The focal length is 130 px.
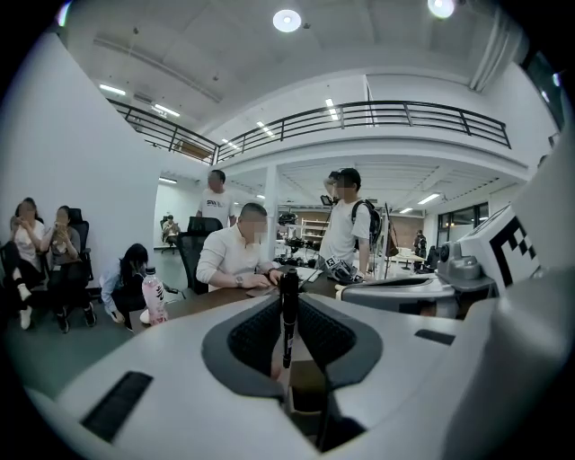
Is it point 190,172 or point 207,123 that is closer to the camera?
point 190,172

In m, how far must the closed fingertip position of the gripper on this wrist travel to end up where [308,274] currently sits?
0.968

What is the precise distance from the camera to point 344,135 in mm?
1886

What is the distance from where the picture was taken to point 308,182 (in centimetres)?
403.4

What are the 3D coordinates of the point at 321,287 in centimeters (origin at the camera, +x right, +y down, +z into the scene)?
(20.1, 36.2, 79.4)

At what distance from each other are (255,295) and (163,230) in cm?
419.2

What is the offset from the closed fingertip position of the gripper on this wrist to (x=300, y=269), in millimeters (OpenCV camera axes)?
(92, 290, 1021)

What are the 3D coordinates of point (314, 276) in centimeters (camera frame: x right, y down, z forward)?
(19.6, 35.0, 98.3)

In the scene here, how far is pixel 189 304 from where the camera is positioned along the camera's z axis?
46.2 cm

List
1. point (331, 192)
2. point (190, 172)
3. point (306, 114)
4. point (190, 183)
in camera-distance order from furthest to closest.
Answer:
point (190, 183) → point (190, 172) → point (306, 114) → point (331, 192)

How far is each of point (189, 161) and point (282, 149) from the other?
2.688m

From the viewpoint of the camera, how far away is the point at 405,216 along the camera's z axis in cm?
473.2

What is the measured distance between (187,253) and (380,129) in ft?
9.762

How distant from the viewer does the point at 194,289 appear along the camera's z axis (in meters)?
0.888

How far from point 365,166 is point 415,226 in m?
4.298

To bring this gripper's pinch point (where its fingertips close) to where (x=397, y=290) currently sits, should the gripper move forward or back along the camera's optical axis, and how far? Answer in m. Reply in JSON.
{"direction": "back", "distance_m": 0.022}

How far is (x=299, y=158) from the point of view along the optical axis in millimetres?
2310

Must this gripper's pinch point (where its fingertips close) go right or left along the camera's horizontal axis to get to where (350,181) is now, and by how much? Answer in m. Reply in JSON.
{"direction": "right", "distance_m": 0.504}

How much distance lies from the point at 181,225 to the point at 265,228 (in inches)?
166.25

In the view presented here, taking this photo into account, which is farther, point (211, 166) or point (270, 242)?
point (211, 166)

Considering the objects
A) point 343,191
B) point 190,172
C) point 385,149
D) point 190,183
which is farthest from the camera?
point 190,183

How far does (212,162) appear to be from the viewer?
3684mm

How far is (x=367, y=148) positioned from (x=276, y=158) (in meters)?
1.692

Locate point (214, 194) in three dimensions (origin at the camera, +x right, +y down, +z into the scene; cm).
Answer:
(-93.2, -44.4, 154.7)

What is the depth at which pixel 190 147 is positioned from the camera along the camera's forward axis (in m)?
3.060

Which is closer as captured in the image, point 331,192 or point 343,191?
point 343,191

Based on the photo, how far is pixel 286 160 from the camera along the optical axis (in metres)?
2.438
